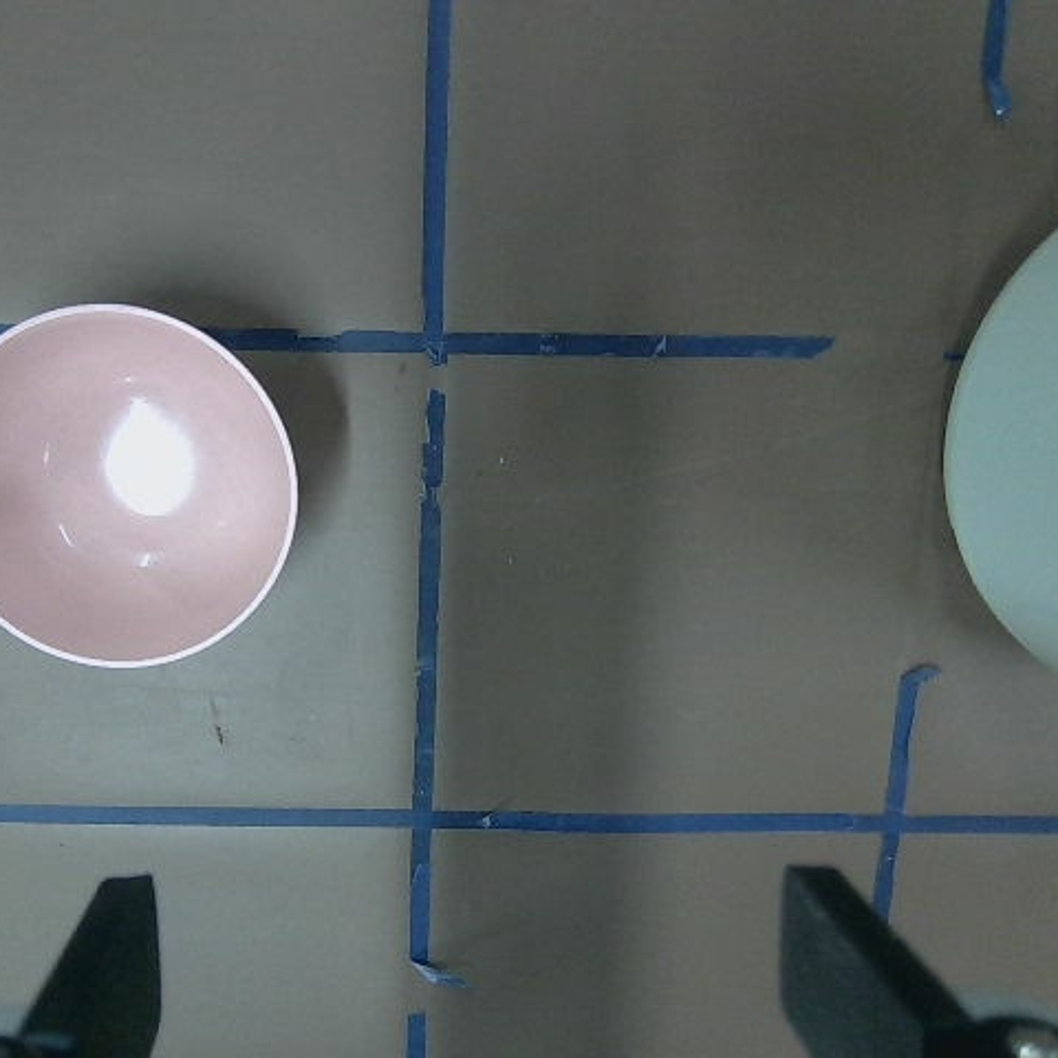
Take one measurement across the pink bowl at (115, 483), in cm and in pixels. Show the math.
Actual span ≈ 14.9 cm
Edges: (112, 305), (112, 666)
Apparent span = 666 - 305 = 361 px
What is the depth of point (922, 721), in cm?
50.8
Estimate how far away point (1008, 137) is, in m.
0.455
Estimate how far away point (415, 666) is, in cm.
50.2
